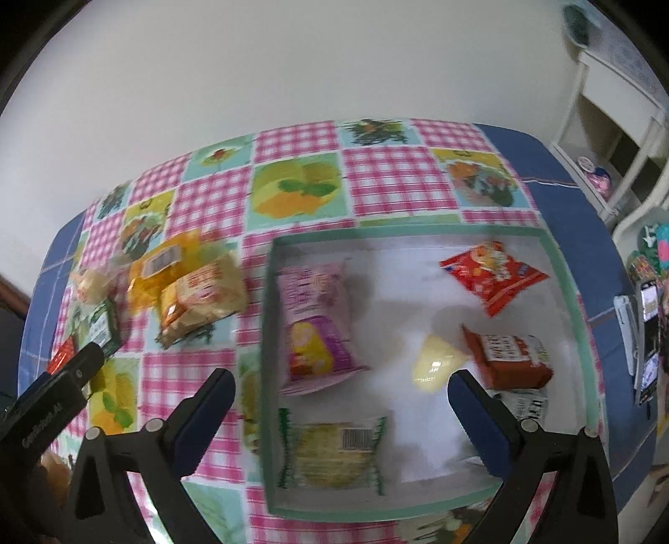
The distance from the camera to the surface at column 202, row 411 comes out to 7.5 cm.
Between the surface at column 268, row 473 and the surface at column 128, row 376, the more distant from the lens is the surface at column 128, row 376.
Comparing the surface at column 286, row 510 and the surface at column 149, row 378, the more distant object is the surface at column 149, row 378.
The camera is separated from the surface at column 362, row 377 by 19.3 cm.
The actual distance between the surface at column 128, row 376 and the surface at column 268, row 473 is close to 19.6 cm.
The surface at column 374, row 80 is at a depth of 28.6 cm.
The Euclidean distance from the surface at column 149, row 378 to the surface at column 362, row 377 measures 21.6 cm.
